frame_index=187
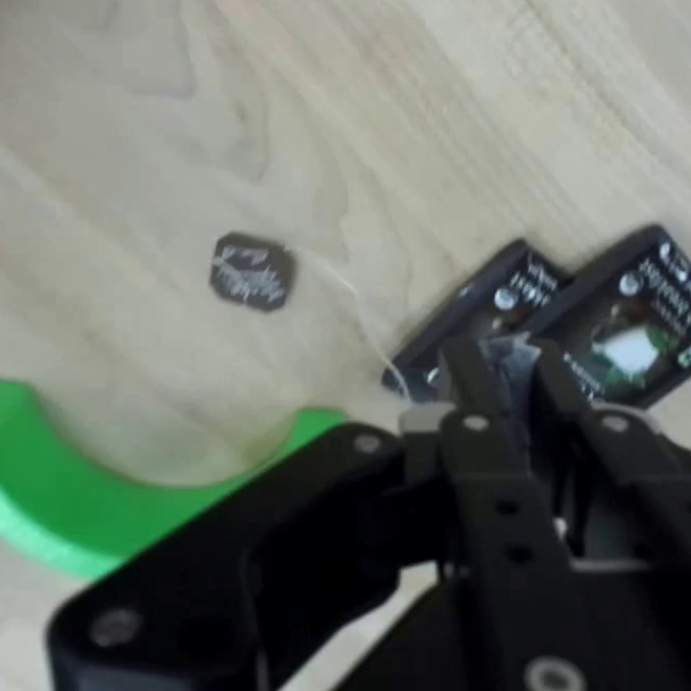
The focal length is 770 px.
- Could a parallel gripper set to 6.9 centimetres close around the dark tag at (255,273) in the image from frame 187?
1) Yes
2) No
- 1
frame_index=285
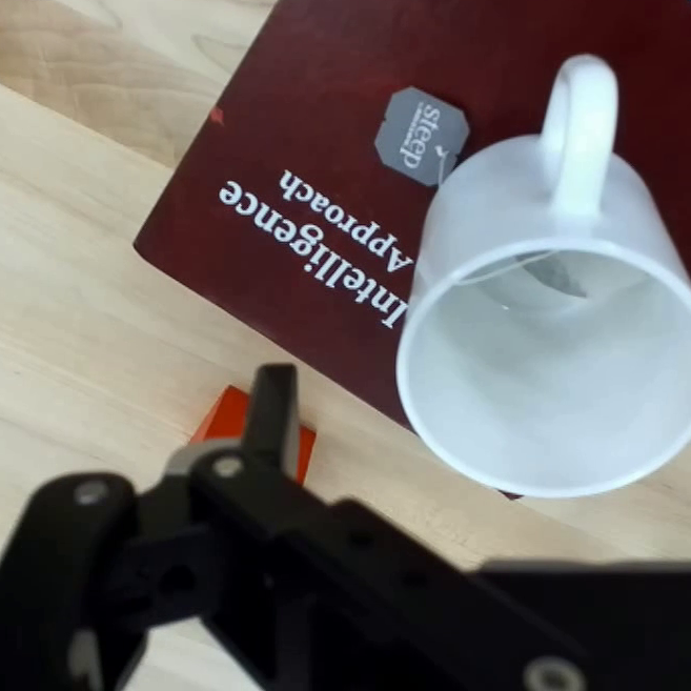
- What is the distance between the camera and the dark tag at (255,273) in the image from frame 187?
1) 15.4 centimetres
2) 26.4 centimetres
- 2
